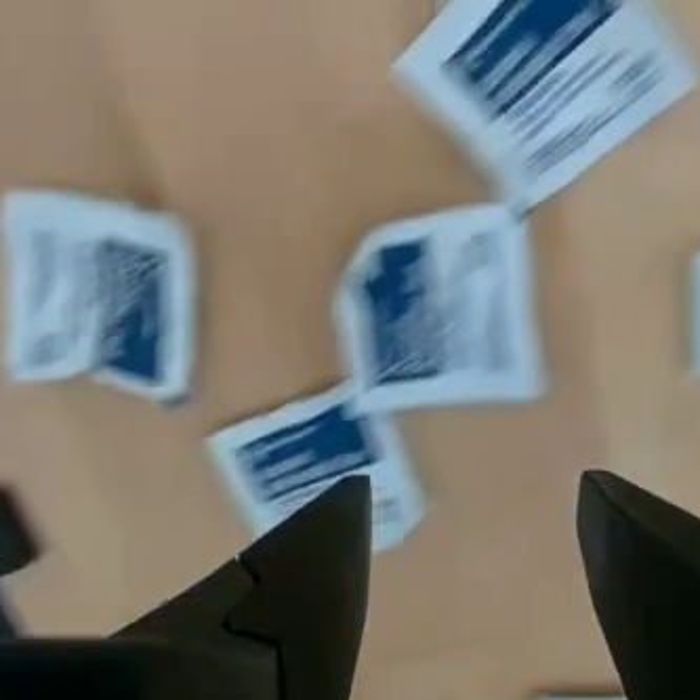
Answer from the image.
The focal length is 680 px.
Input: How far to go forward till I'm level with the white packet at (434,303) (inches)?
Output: Roughly 2.7 in ahead of the tips.
